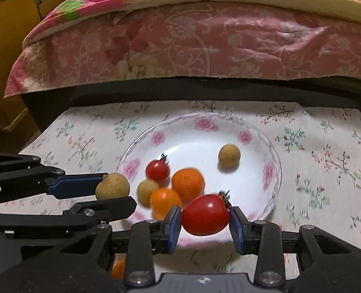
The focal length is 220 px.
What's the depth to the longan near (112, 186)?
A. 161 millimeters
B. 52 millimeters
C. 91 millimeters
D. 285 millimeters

A

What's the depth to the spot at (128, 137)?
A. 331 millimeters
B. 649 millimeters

A

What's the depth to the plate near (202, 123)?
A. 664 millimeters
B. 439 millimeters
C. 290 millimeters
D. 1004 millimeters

C

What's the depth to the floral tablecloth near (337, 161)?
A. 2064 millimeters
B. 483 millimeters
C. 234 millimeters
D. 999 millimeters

C

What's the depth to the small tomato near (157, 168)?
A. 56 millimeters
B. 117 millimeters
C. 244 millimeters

C

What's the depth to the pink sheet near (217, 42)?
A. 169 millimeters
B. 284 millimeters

B

